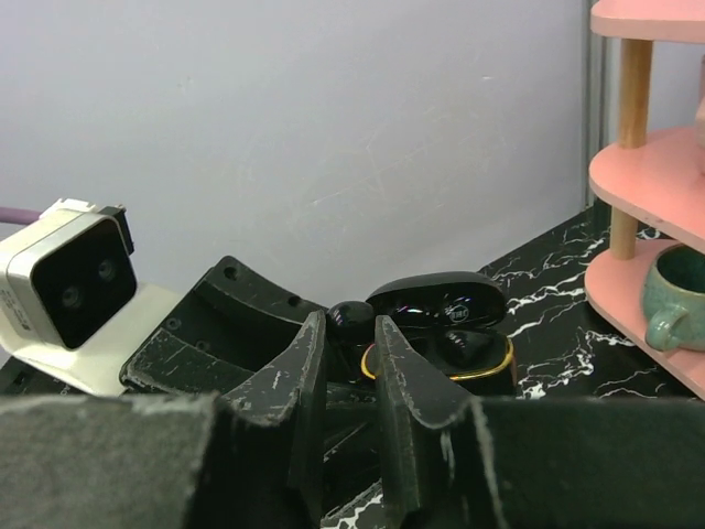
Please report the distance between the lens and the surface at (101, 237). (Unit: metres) 0.167
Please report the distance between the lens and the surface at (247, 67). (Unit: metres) 0.493
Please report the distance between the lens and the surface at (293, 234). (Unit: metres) 0.607
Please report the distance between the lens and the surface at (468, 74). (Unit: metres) 0.602
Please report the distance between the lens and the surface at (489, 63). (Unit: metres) 0.607
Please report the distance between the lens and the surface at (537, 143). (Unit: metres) 0.702
